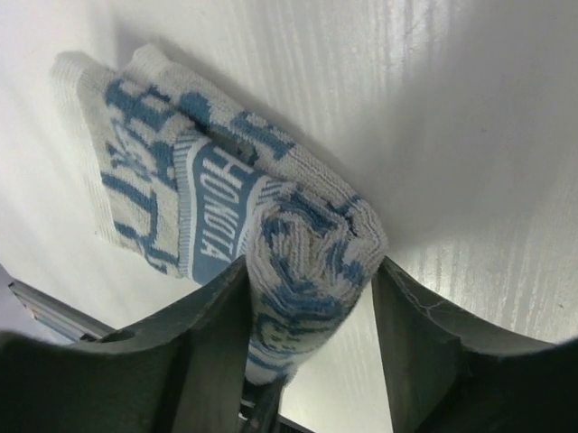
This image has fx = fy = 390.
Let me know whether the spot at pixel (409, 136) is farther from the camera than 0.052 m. yes
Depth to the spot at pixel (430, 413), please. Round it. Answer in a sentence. From where the picture was taken, the spot at pixel (430, 413) is about 0.07 m away.
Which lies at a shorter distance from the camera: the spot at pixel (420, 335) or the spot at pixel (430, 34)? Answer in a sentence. Of the spot at pixel (420, 335) and the spot at pixel (430, 34), the camera is closer to the spot at pixel (420, 335).
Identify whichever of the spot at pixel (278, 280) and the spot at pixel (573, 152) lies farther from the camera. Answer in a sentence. Of the spot at pixel (278, 280) and the spot at pixel (573, 152), the one farther from the camera is the spot at pixel (278, 280).
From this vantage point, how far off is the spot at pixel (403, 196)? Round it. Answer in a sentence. In this image, the depth of the spot at pixel (403, 196) is roughly 0.13 m.
